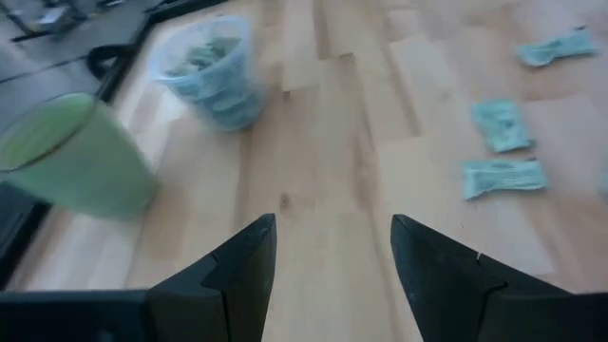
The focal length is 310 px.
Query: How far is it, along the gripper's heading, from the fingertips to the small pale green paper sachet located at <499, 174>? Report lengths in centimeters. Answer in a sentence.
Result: It's 11.3 centimetres.
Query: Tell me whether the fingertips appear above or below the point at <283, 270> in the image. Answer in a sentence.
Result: In the image, the fingertips are above the point at <283, 270>.
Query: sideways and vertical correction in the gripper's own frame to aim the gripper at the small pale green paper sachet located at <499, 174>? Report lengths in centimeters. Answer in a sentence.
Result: Shift 13.0 centimetres right and 2.1 centimetres down.
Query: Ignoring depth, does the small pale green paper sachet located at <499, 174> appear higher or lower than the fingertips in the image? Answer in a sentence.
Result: The small pale green paper sachet located at <499, 174> is higher in the image.
